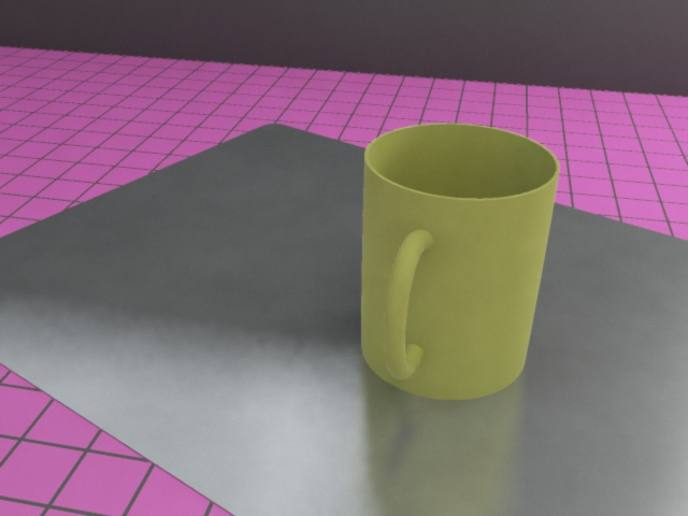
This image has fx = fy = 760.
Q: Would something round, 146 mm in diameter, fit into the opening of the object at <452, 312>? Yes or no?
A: no
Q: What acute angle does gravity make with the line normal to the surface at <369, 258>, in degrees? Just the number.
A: 89
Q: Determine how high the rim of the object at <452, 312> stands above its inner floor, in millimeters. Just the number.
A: 108
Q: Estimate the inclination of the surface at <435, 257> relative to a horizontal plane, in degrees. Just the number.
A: 90
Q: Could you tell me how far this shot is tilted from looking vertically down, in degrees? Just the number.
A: 59
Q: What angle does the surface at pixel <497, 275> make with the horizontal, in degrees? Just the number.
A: 90
